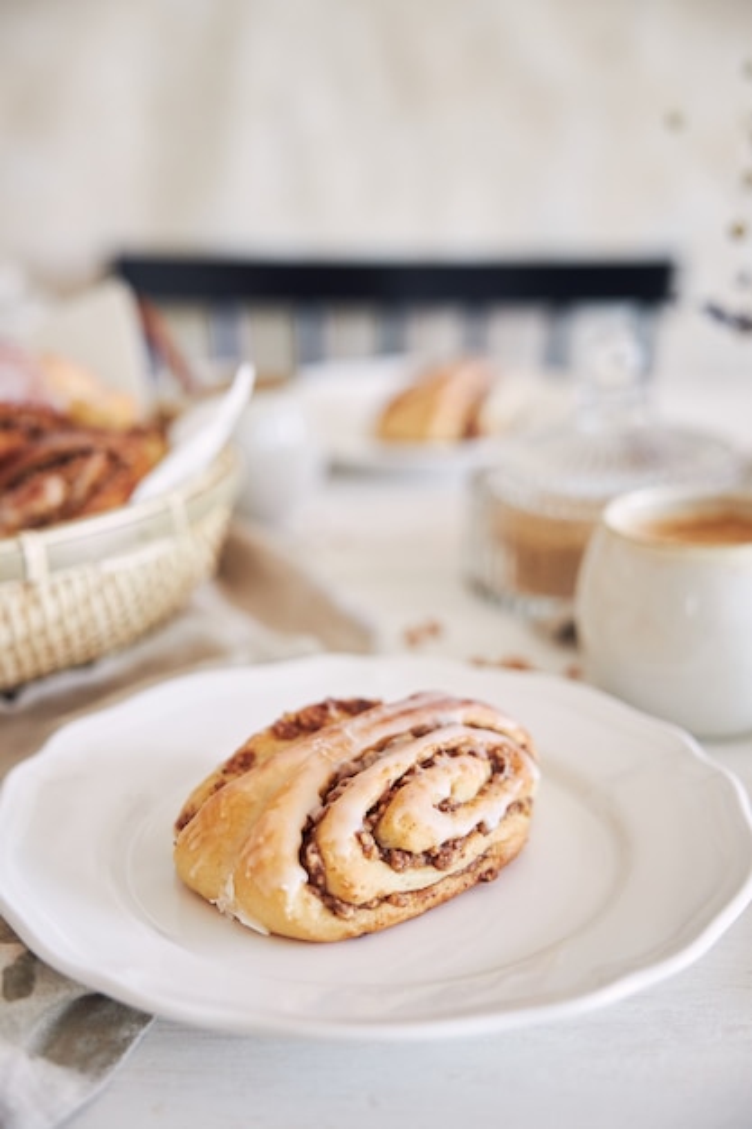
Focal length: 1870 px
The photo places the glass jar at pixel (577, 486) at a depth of 99.8 cm.
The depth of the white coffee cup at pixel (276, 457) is 116.9 cm.
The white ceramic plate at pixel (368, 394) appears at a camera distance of 146.9 cm.
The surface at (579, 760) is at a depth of 82.0 cm.
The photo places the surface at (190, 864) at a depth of 73.7 cm.
